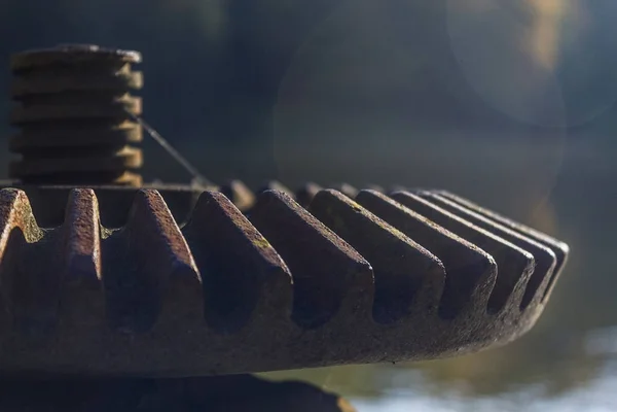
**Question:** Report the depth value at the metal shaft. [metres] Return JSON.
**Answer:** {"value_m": 0.534}

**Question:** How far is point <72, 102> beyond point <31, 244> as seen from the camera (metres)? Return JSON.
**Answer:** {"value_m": 0.136}

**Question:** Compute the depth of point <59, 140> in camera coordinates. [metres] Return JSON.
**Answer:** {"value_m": 0.536}

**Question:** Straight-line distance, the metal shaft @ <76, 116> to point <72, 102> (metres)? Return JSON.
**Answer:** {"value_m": 0.006}

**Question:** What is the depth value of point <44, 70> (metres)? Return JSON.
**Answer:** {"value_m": 0.531}

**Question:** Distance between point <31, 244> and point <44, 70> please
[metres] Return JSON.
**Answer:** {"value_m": 0.151}

